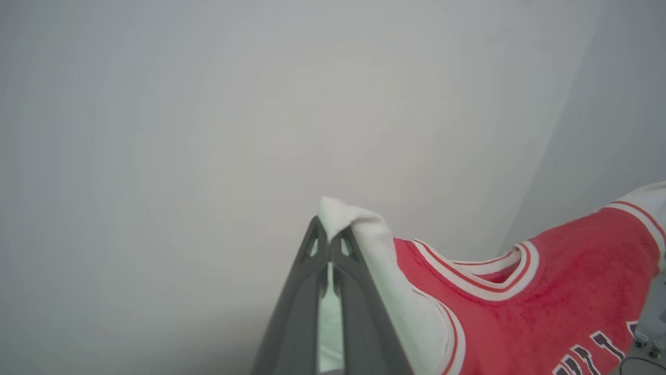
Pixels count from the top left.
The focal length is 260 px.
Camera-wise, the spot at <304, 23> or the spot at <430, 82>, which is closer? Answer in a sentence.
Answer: The spot at <304, 23> is closer.
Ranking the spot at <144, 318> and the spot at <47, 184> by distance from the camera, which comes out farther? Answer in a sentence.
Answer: I think the spot at <144, 318>.
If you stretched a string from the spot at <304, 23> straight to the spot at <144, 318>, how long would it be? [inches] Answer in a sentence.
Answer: They're about 24.3 inches apart.
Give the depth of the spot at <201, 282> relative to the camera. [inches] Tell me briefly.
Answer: Depth: 19.7 inches.
